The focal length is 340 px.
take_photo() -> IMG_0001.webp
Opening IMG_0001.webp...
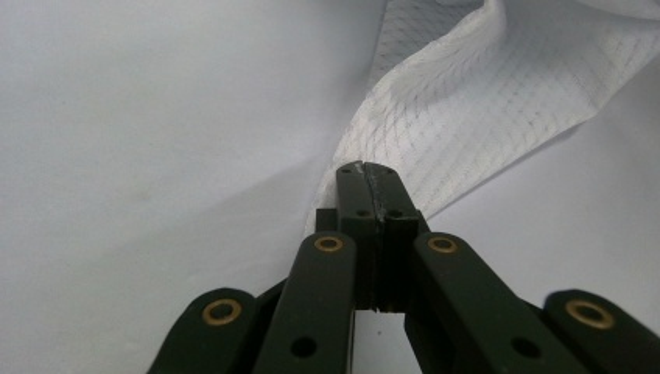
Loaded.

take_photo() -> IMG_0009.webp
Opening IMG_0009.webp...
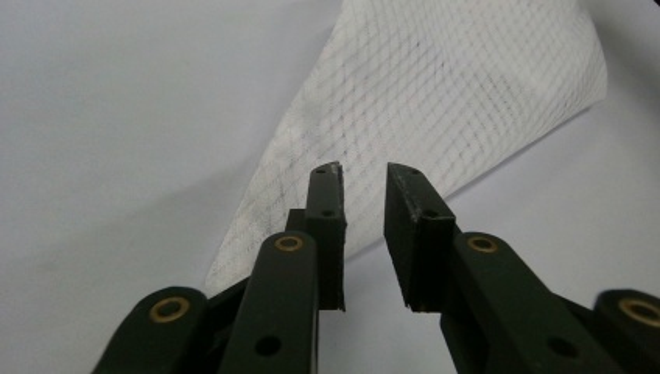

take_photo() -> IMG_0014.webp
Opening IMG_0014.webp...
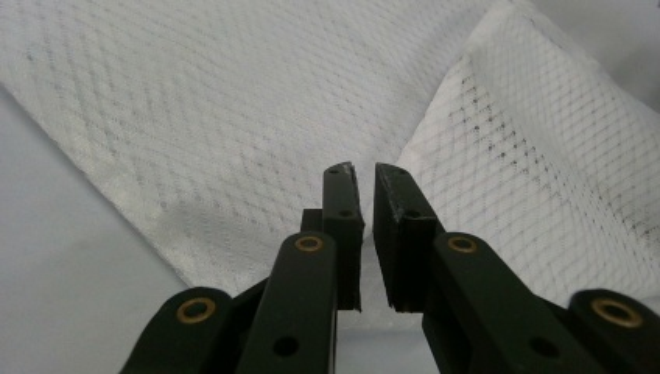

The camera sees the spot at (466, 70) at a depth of 18.6 centimeters.
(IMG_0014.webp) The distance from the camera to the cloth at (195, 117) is 13.7 centimeters.
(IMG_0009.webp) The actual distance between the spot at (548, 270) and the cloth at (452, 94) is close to 10.2 centimeters.
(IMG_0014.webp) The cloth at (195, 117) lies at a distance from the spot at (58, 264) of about 6.8 centimeters.
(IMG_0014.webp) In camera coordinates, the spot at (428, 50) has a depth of 19.6 centimeters.
